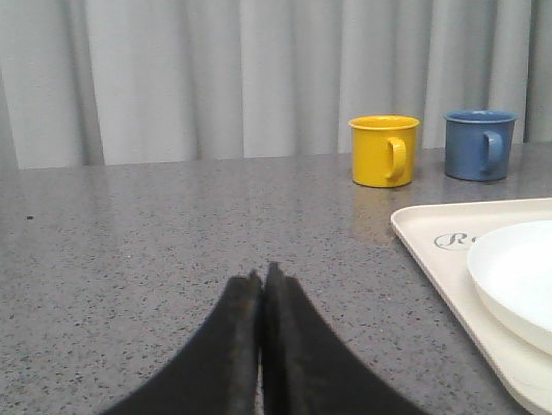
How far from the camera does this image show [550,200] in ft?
1.521

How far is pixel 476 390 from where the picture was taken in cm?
24.9

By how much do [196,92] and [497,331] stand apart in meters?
0.519

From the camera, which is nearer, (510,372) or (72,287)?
(510,372)

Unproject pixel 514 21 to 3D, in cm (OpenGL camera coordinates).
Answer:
(31.4, 24.5, -68.0)

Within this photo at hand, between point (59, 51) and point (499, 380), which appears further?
point (59, 51)

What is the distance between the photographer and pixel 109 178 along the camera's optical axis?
2.158 feet

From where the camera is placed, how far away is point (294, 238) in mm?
433

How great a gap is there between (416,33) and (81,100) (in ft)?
1.523

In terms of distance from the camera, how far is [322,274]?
37.0 cm

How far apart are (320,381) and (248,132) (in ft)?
2.117

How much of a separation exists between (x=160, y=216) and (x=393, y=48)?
39.9 cm

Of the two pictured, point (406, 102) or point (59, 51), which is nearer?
point (59, 51)

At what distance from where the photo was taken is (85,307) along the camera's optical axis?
0.341 m

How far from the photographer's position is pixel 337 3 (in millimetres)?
668

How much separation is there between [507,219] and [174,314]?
30.1 centimetres

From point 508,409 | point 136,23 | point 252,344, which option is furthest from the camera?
point 136,23

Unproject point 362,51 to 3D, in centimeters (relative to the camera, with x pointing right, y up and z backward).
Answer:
(11.5, 20.8, -67.9)

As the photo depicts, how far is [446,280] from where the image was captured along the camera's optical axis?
35.0 cm

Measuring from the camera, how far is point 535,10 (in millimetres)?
693

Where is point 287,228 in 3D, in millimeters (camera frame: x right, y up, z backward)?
(10, -19, -457)

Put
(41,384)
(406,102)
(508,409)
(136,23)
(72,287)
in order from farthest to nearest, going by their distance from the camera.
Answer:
(406,102) > (136,23) > (72,287) > (41,384) > (508,409)

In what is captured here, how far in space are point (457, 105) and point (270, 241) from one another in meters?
0.416
